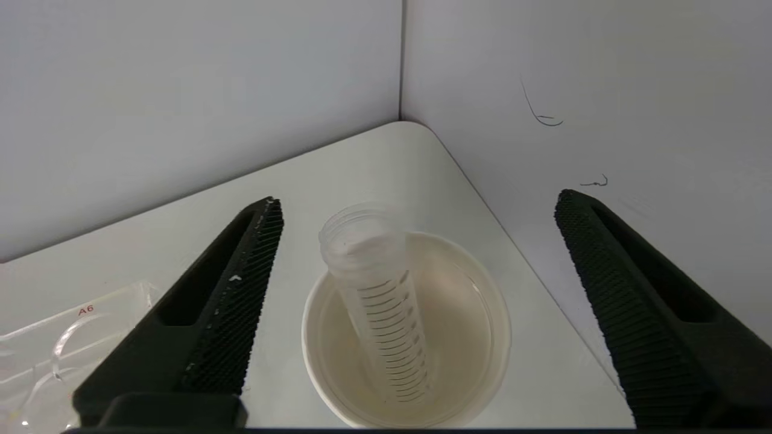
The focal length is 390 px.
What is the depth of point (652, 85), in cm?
13.1
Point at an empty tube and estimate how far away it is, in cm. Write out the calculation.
Position in the image: (377, 289)
Edge pixels: (350, 318), (415, 291)
Size in pixels = sqrt((415 - 350)**2 + (318 - 291)**2) = 70 px
Physical size ~ 2.9 cm
Depth = focal length * physical size / size in pixels = 390 * 2.9 / 70 = 16.2 cm
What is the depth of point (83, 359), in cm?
22.3
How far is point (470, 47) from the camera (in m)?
0.217
